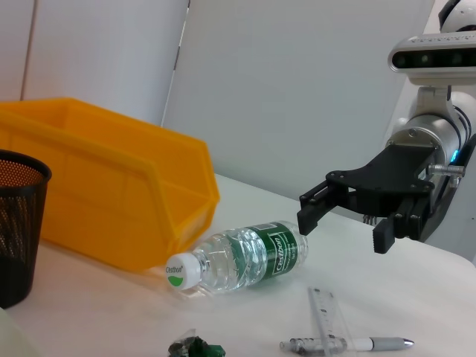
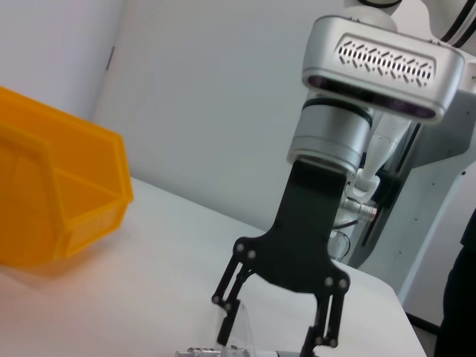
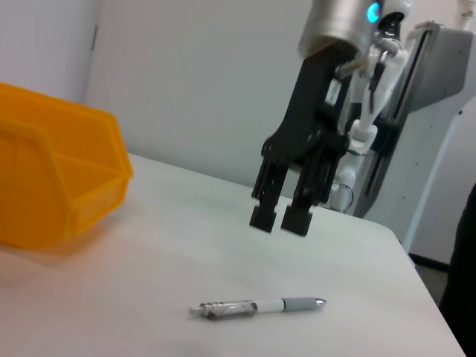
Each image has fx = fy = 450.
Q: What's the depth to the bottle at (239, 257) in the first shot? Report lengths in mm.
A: 447 mm.
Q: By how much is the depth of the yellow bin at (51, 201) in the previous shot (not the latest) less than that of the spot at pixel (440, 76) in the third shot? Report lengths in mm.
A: 1489 mm.
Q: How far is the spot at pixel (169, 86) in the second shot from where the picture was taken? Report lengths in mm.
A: 825 mm.
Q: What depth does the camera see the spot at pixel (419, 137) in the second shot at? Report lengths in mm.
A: 1941 mm.
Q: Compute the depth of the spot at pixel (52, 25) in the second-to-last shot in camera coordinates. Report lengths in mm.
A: 625 mm.
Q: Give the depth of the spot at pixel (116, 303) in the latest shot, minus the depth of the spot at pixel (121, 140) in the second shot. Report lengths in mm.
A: -116 mm.
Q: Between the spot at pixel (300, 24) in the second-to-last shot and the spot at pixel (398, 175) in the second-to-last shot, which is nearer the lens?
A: The spot at pixel (300, 24) in the second-to-last shot.
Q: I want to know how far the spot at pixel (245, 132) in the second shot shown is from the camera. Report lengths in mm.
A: 816 mm.
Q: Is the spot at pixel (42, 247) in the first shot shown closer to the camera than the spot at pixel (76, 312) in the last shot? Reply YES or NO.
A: NO.
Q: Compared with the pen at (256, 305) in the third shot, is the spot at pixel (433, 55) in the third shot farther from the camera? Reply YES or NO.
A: YES.
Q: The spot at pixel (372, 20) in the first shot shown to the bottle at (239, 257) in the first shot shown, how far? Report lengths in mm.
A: 516 mm.
